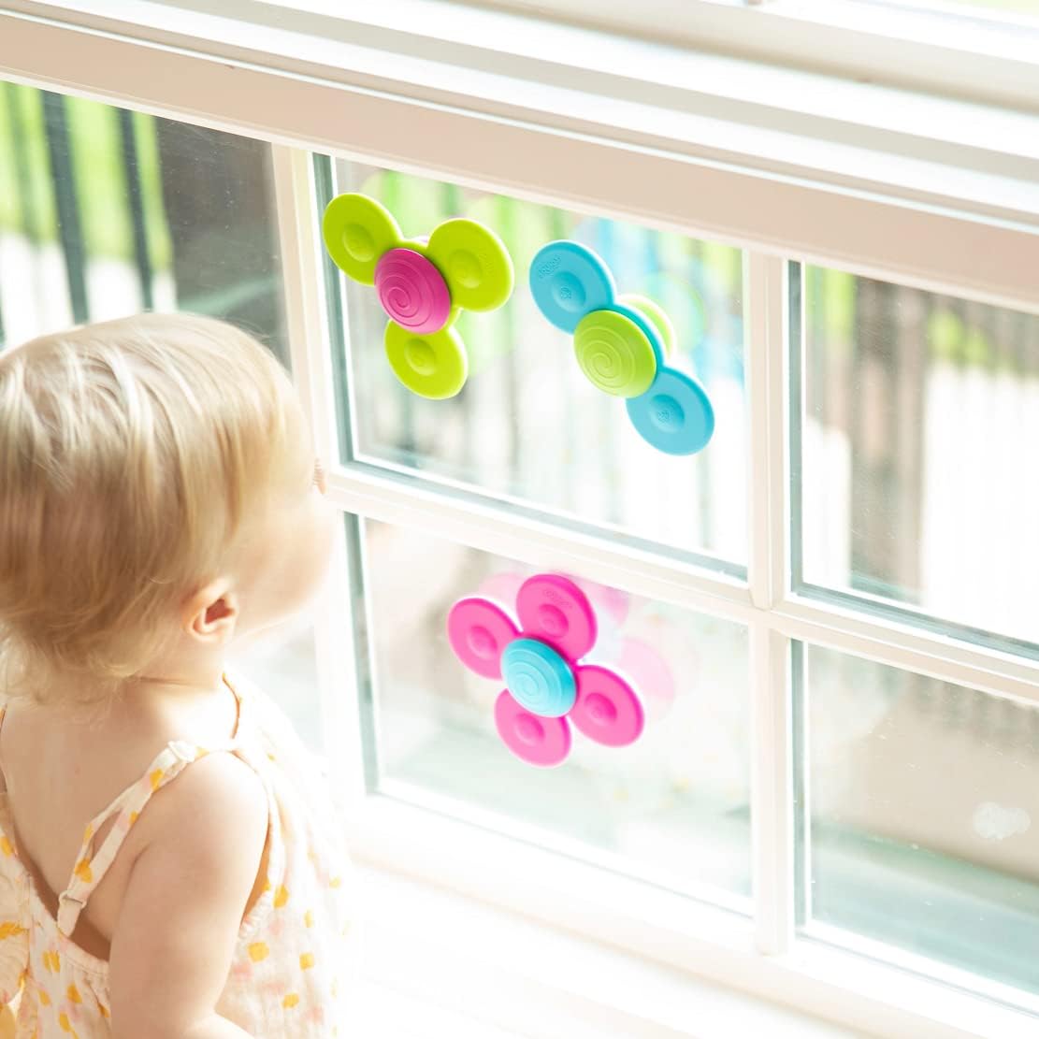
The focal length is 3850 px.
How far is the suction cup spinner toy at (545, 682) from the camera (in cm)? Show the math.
Opposite edges: (533, 575), (621, 748)
Real size ≈ 9.1 cm
Apparent size = √((621 − 533)² + (748 − 575)²) = 194 px
Distance = focal length × real size ÷ apparent size = 3850 × 9.1 ÷ 194 = 180.6 cm
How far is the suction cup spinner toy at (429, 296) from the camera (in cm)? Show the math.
Opposite edges: (447, 219), (445, 399)
Real size ≈ 8.2 cm
Apparent size = √((447 − 445)² + (399 − 219)²) = 180 px
Distance = focal length × real size ÷ apparent size = 3850 × 8.2 ÷ 180 = 175.4 cm
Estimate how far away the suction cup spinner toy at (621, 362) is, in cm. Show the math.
Opposite edges: (536, 253), (710, 441)
Real size ≈ 11.4 cm
Apparent size = √((710 − 536)² + (441 − 253)²) = 256 px
Distance = focal length × real size ÷ apparent size = 3850 × 11.4 ÷ 256 = 171.4 cm
